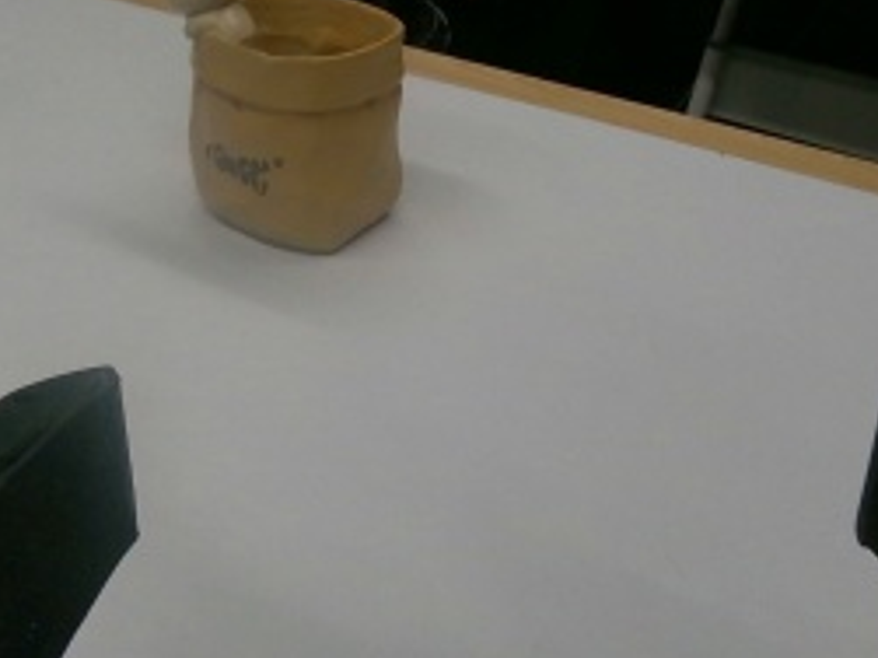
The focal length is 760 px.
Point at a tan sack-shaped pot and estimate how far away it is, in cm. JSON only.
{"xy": [295, 106], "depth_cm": 25.6}
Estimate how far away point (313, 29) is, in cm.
30.3
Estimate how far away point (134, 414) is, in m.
0.227
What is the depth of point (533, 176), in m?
0.359
